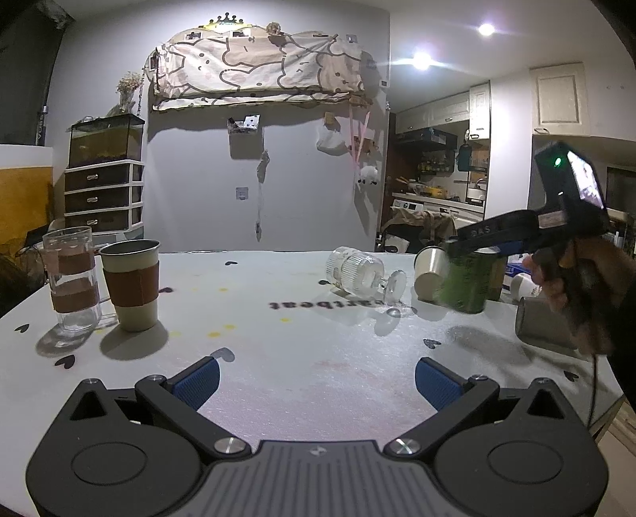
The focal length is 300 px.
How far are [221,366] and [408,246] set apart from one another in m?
1.287

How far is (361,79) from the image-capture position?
3.641 ft

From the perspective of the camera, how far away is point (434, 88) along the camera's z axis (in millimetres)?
2060

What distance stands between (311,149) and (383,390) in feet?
3.965

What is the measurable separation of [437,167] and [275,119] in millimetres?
2625

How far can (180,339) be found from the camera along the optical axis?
1.055 feet

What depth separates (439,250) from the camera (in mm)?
532

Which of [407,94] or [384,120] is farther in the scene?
[407,94]

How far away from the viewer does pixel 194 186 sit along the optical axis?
117.4 centimetres

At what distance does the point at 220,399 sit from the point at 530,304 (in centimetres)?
41.7

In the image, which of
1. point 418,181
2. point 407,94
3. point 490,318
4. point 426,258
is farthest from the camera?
point 418,181

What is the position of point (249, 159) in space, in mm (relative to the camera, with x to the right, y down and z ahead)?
(-297, -571, 1188)

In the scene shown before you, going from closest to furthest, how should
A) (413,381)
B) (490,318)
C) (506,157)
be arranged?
(413,381) < (490,318) < (506,157)

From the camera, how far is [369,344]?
0.345 metres

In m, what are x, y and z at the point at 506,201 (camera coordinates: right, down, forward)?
(1.311, -0.619, 1.689)

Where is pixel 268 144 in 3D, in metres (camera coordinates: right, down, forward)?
(-0.212, -0.638, 1.180)

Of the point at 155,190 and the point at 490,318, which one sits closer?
the point at 490,318

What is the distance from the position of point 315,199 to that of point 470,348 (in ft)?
3.625

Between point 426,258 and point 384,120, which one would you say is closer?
point 426,258

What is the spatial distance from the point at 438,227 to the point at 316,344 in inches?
52.28

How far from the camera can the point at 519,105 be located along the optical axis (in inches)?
53.34

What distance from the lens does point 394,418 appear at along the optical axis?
0.229m

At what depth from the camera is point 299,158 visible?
4.041ft
